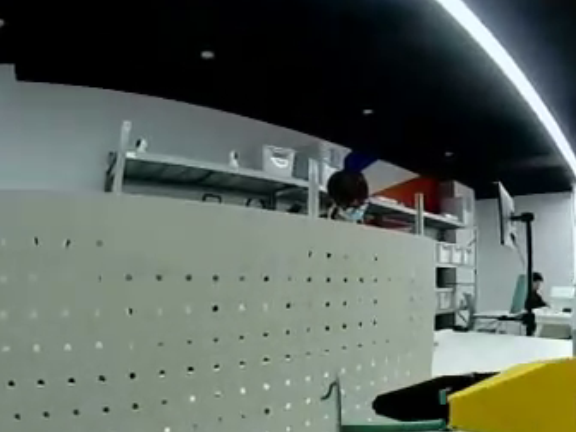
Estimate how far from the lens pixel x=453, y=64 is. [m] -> about 2.694 m
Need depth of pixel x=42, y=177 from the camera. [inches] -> about 87.9 in
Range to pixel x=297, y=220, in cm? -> about 36.3 cm
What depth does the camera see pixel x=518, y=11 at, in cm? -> about 196.1 cm
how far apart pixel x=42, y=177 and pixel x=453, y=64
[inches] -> about 131.5 in
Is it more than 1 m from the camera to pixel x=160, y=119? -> yes
